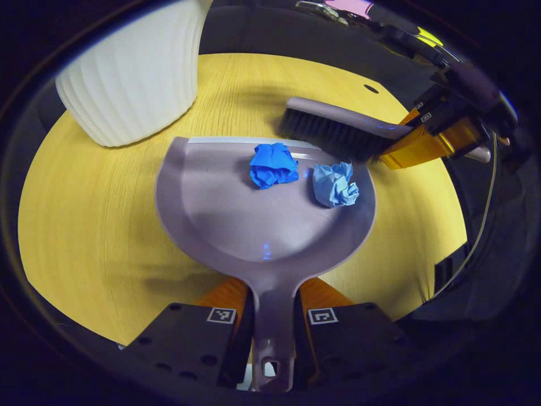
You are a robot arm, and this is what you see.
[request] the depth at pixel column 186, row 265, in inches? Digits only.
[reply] 5.7
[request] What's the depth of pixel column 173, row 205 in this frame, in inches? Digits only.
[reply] 5.6
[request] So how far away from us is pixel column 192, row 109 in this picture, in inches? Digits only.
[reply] 8.2
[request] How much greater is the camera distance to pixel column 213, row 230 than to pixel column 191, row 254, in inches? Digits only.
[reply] 1.3
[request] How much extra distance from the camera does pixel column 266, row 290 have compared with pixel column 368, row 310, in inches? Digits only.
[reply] 1.6
